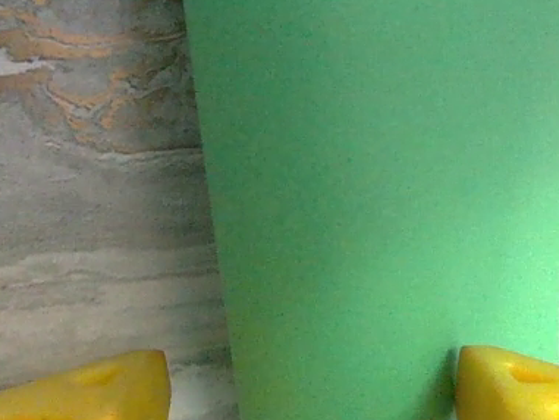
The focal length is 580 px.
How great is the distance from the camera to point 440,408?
103 millimetres

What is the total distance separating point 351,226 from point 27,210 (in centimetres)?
4.6

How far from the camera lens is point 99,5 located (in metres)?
0.08

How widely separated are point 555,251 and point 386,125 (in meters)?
0.05

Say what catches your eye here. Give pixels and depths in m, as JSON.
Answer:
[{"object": "sheet", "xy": [383, 105], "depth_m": 0.079}]

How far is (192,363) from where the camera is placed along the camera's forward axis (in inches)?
4.07

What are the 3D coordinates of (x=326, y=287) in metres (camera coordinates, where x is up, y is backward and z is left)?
(-0.011, -0.087, -0.007)

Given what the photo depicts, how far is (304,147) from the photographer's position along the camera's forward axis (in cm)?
7.8

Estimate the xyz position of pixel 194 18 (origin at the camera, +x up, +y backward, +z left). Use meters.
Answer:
(0.025, -0.074, 0.011)

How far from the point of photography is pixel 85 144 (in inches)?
3.36

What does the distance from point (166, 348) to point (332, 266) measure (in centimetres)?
3.4

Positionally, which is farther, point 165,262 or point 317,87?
point 165,262

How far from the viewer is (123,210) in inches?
3.57

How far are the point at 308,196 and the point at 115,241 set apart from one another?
3.2 centimetres

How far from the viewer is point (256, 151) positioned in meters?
0.08

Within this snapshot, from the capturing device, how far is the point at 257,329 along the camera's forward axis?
0.09 meters
